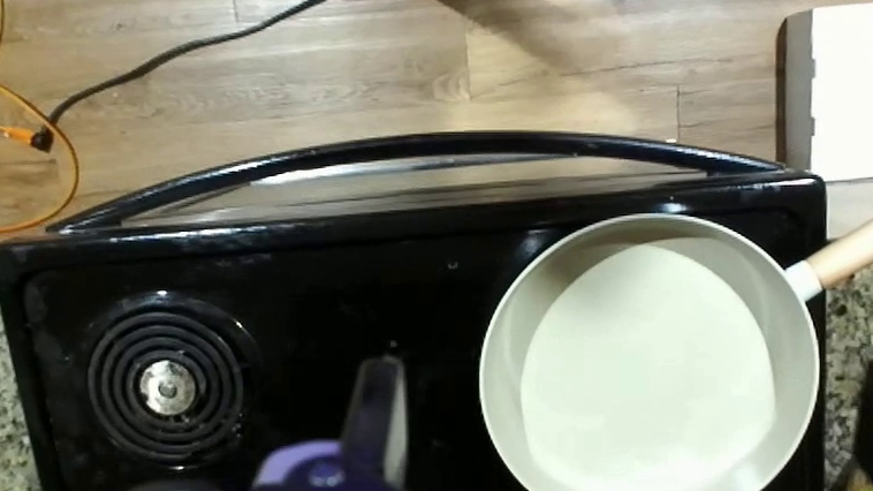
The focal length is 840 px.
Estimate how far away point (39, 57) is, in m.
1.587
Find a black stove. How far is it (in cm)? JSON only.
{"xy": [357, 288], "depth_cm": 76.8}
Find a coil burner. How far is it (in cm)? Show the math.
Position in the image: (168, 387)
Opposite edges: (90, 386), (243, 386)
Apparent size = 243 − 90 = 153 px
True size ≈ 14.3 cm
Depth = focal length × true size ÷ apparent size = 840 × 14.3 ÷ 153 = 78.5 cm
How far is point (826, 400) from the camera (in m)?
0.836
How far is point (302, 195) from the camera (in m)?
0.852
